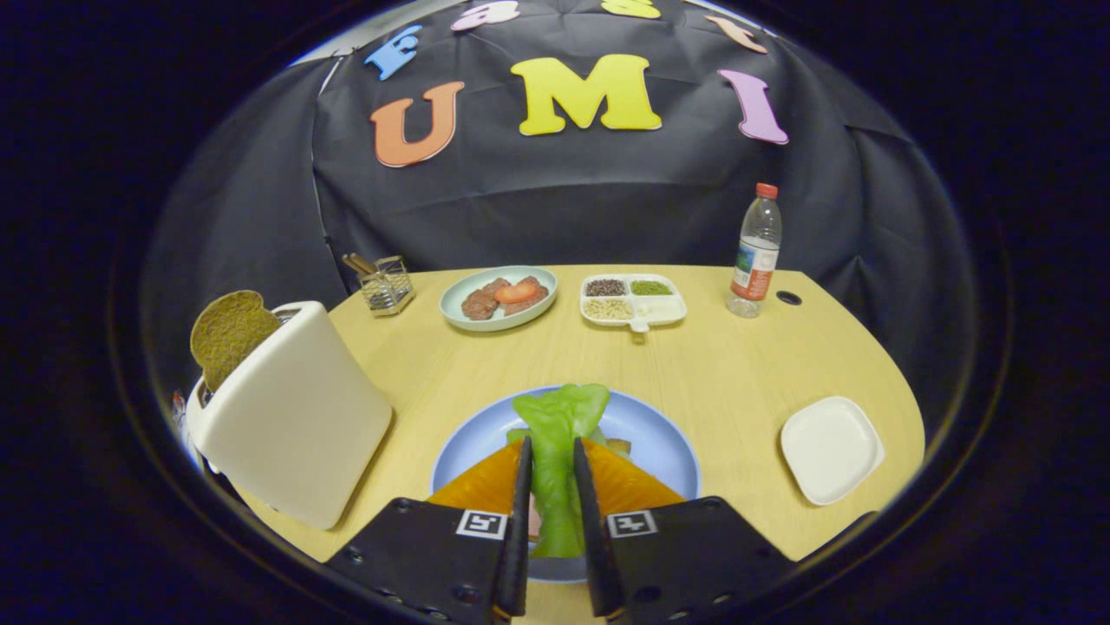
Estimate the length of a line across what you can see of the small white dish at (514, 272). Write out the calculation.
True size ≈ 20.6 cm
Edge pixels: (440, 310), (557, 287)
Size in pixels = sqrt((557 - 440)^2 + (310 - 287)^2) = 119 px
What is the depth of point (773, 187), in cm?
25.3
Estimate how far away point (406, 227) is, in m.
0.697
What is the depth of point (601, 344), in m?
0.358
